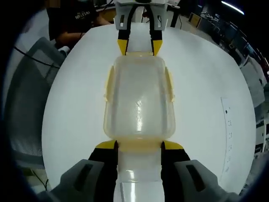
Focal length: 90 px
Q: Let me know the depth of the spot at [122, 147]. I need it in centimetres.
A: The spot at [122, 147] sits 11.6 cm from the camera.
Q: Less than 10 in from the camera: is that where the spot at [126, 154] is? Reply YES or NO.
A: YES.
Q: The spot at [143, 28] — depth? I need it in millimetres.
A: The spot at [143, 28] lies at roughly 317 mm from the camera.
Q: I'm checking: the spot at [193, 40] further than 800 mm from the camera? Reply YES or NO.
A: NO.
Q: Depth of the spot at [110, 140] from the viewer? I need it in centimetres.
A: The range from the camera to the spot at [110, 140] is 15.4 cm.
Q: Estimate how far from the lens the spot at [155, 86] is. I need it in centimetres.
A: The z-distance from the camera to the spot at [155, 86] is 15.6 cm.
